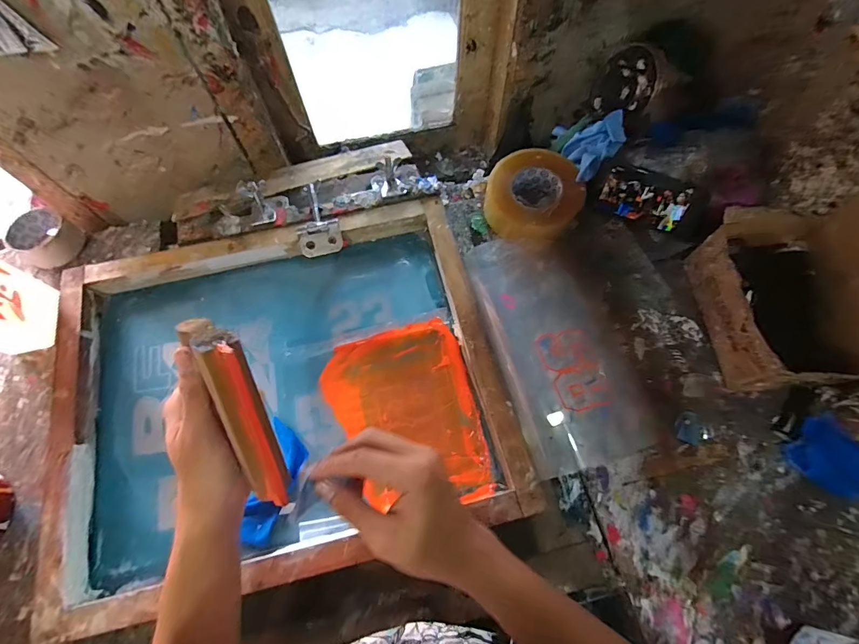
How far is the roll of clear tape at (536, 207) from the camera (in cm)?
63.6
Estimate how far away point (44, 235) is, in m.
0.606
